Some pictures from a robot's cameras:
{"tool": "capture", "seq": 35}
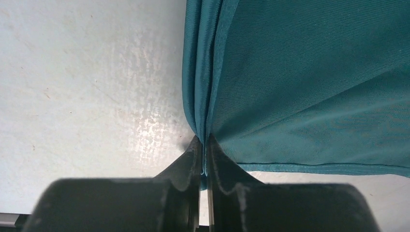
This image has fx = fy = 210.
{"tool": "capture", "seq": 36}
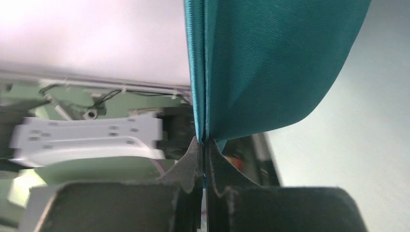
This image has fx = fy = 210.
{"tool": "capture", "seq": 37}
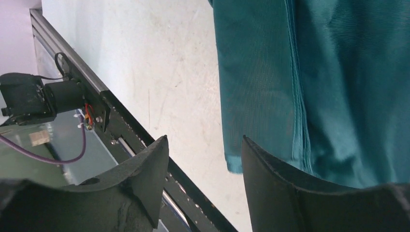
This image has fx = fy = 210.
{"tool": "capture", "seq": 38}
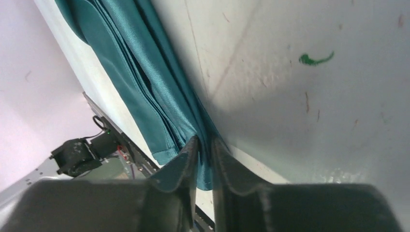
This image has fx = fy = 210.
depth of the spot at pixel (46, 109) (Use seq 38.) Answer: 712 mm.
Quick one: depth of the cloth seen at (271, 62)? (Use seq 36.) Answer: 111 mm.
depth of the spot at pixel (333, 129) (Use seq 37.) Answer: 159 mm.
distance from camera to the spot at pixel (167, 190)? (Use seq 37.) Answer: 350 mm.
